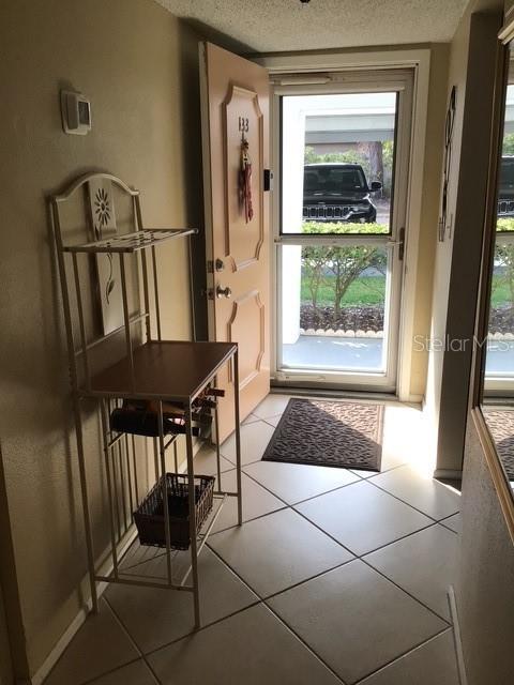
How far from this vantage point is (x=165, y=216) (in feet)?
8.47

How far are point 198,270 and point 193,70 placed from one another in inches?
38.0

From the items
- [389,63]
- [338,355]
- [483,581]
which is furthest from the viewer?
[338,355]

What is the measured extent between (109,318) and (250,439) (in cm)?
143

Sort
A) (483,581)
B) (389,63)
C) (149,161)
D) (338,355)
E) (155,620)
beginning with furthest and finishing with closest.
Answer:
(338,355)
(389,63)
(149,161)
(155,620)
(483,581)

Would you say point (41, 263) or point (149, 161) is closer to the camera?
point (41, 263)

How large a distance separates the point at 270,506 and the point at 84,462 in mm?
997

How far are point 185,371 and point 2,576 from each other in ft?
2.56

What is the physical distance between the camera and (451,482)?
8.93ft

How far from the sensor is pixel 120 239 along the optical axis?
1955 mm

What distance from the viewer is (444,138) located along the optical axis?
10.0 ft

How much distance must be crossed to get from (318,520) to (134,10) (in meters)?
2.13

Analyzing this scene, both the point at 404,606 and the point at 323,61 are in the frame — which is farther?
the point at 323,61

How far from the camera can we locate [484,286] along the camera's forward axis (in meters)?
1.65

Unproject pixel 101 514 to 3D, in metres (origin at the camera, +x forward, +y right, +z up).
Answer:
(2.05, -0.55, -0.60)

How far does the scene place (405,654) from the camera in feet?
5.79

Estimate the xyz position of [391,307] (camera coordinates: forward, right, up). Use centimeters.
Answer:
(371, 86, 22)

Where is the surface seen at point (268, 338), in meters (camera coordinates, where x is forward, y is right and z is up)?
(3.69, 0.07, 0.02)

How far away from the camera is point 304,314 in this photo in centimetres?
396

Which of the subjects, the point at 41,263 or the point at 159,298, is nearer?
the point at 41,263

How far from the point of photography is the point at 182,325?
2.84 m

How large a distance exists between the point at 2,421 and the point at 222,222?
168 cm

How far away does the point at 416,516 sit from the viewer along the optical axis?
2469 mm
